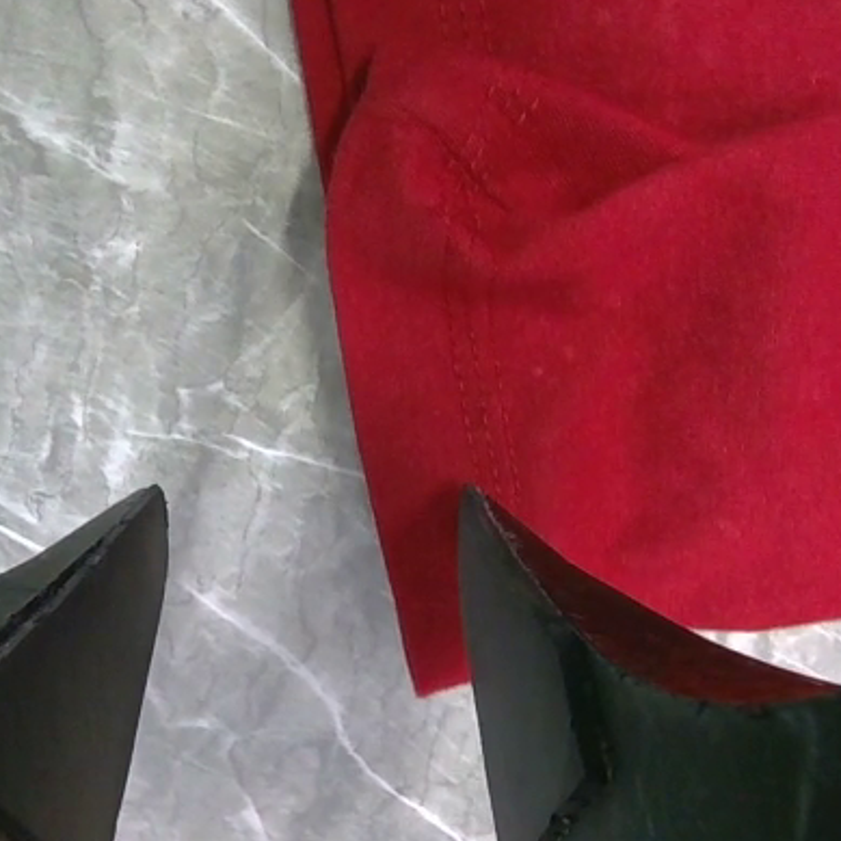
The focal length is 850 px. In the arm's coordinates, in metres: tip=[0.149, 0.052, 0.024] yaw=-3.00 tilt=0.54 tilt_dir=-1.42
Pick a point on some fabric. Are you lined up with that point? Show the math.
Fabric: pixel (662, 148)
Going straight down, the gripper lands at: (311, 467)
Gap right in the picture ≈ 0.060 m
Gap up in the picture ≈ 0.060 m
Picture right, in the arm's axes = (cos(yaw), sin(yaw)) = (cos(-3.00), sin(-3.00)) = (-0.990, -0.141)
Picture up, in the arm's axes = (-sin(yaw), cos(yaw)) = (0.141, -0.990)
Move = gap right × picture right + gap up × picture up = 0.060 × (-0.990, -0.141) + 0.060 × (0.141, -0.990) = (-0.051, -0.068) m
Target = tip + move = (0.149, 0.052) + (-0.051, -0.068) = (0.098, -0.016) m
Length of the move = √((-0.051)² + (-0.068)²) = 0.085 m
Lined up (within 0.02 m)? 0.085 ≥ 0.02, so no
